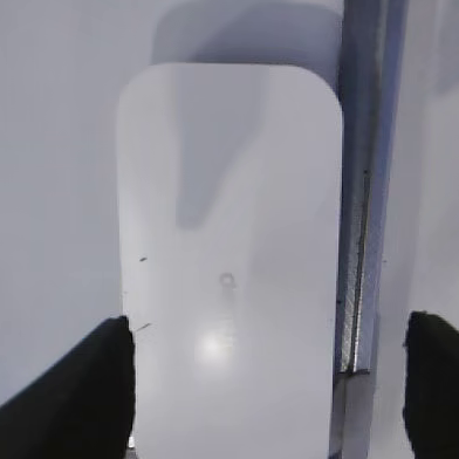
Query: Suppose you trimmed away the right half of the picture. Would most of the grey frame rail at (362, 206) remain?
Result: no
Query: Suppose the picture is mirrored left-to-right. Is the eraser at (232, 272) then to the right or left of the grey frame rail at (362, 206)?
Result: right
